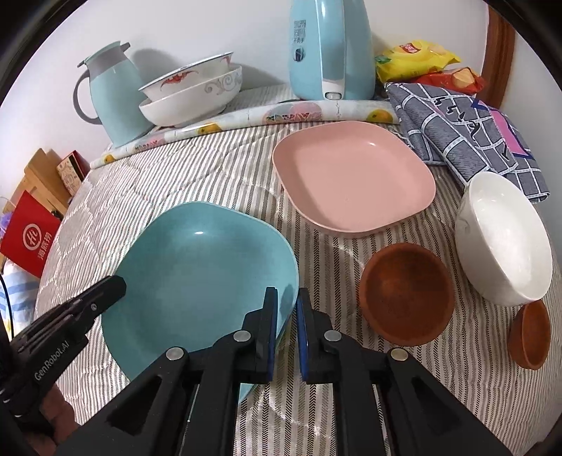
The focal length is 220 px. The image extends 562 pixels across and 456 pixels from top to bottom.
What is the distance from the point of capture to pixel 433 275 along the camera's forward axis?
12.6cm

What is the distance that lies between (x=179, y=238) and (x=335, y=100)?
10.22 inches

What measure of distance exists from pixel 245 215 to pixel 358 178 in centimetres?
12.7

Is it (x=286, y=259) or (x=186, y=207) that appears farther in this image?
(x=186, y=207)

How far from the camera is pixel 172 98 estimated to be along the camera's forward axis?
0.742ft

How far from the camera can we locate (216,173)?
0.783 ft

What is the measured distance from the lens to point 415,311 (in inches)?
5.09

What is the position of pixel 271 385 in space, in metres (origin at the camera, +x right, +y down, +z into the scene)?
(-0.010, 0.101, 0.125)

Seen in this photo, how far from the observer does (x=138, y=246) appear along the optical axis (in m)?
0.150

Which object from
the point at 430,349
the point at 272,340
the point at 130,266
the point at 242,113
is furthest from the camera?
the point at 242,113

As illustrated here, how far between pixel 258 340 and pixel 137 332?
0.121m

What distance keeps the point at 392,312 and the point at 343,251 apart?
63 millimetres

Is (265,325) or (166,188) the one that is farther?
(166,188)

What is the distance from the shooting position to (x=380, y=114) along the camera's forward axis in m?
0.240

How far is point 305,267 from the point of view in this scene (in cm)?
16.8

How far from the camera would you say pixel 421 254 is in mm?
131

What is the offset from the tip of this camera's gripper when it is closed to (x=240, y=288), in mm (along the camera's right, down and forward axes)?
(-34, -1, 23)

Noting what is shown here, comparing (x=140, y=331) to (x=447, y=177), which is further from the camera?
(x=447, y=177)

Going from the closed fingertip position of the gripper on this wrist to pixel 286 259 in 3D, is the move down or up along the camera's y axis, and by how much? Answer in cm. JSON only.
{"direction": "up", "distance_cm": 2.4}

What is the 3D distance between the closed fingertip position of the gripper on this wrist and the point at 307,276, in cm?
3.9

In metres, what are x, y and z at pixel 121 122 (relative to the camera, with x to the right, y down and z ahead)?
(-0.331, -0.235, 0.294)

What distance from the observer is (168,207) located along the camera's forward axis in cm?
22.2

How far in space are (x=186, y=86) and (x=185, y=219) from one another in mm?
225

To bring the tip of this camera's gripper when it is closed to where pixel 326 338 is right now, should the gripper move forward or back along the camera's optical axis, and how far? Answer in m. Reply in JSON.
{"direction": "back", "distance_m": 0.054}

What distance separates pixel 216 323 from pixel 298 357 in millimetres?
63

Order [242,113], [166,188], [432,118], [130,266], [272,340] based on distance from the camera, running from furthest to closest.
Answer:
[242,113], [166,188], [432,118], [130,266], [272,340]

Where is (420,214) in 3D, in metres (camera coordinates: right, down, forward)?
(0.130, -0.024, 0.179)
